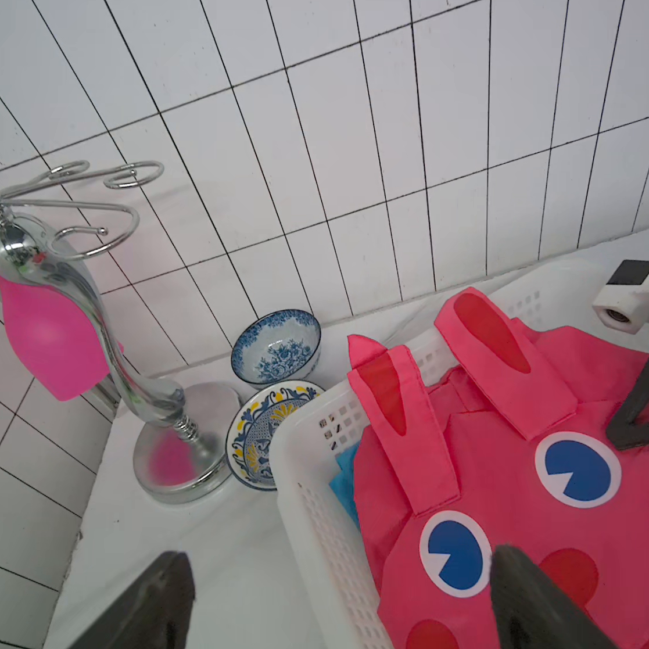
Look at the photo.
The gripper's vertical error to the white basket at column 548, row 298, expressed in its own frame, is 0.06 meters down.
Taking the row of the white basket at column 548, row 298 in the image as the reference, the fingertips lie below it.
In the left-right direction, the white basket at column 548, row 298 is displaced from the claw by 0.23 meters right.
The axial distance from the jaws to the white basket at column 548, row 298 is 0.31 meters.
